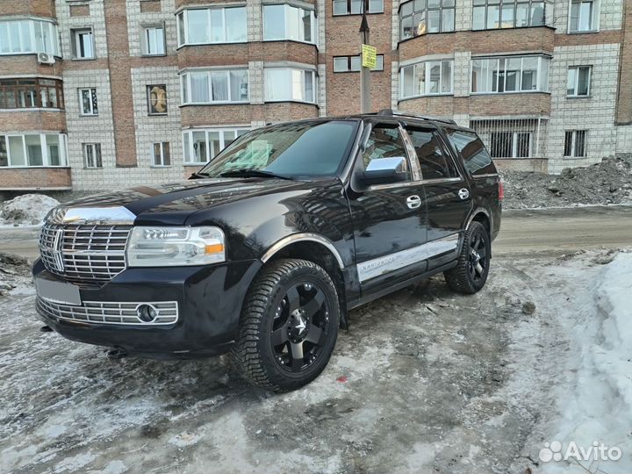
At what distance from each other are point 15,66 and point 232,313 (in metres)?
27.8

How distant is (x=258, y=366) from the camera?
2.77 m

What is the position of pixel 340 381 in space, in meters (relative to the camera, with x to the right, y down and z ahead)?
(0.17, 1.00, 3.21)

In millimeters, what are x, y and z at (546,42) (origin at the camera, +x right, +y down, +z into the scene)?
(11039, -9315, 22125)

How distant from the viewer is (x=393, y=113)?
14.5ft

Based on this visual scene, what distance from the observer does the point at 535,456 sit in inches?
91.8

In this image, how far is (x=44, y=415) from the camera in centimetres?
289

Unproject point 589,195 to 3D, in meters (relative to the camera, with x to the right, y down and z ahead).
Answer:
(10.18, -1.55, 17.19)

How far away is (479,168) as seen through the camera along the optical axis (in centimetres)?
543

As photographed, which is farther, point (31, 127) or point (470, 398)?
point (31, 127)

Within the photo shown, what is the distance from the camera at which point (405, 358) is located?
141 inches

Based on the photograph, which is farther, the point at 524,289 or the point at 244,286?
the point at 524,289

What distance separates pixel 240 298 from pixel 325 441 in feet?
3.04

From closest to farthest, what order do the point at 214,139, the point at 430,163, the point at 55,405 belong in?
the point at 55,405 < the point at 430,163 < the point at 214,139

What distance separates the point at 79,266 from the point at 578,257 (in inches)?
246

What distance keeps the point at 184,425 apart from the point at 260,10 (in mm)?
23534

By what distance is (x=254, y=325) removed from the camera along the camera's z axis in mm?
2736

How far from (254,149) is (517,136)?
2152 cm

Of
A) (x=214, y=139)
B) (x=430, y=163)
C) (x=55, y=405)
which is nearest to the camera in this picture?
(x=55, y=405)

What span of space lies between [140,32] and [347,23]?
11.1 m

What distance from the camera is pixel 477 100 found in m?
22.5

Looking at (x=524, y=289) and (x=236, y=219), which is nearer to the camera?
(x=236, y=219)

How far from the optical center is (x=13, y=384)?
3.31m
